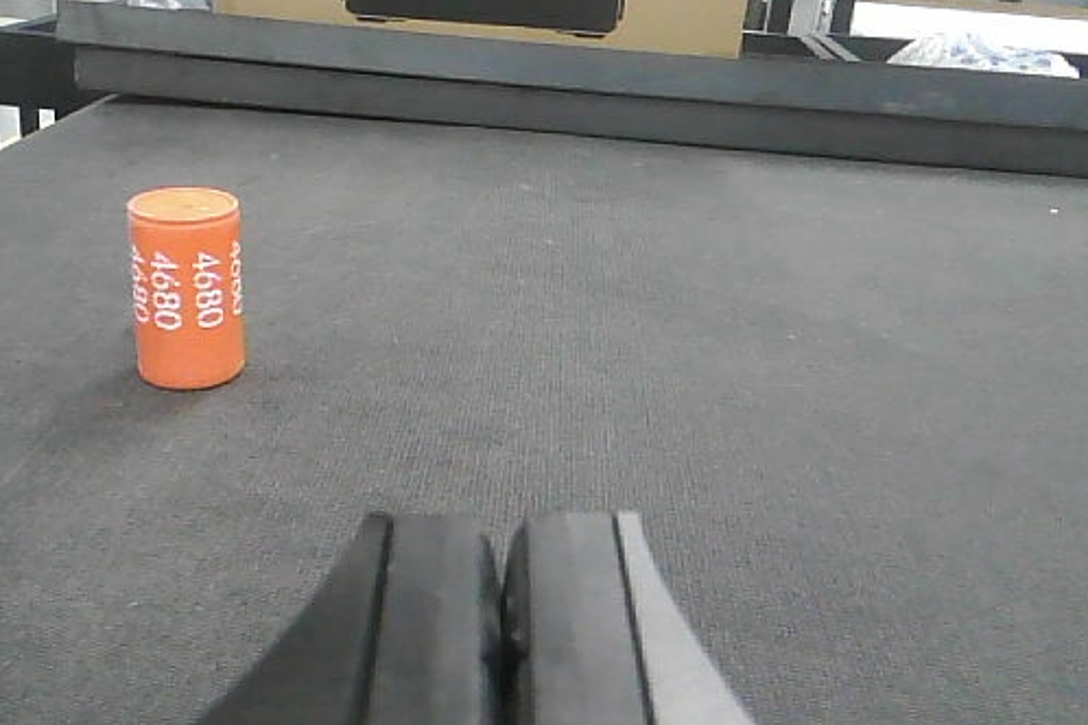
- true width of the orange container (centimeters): 4
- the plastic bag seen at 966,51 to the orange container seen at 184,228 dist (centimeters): 146
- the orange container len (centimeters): 9
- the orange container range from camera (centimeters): 44
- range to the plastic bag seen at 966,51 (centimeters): 160
